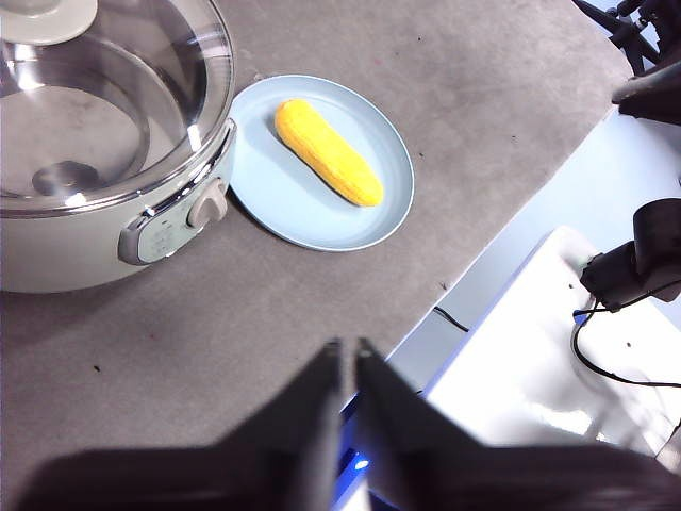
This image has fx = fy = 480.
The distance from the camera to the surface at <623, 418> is 0.500 m.
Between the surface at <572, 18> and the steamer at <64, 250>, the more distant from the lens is the surface at <572, 18>.
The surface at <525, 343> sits 0.494 m from the camera.
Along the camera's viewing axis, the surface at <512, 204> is 0.573 m out.
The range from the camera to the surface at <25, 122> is 0.379 m.
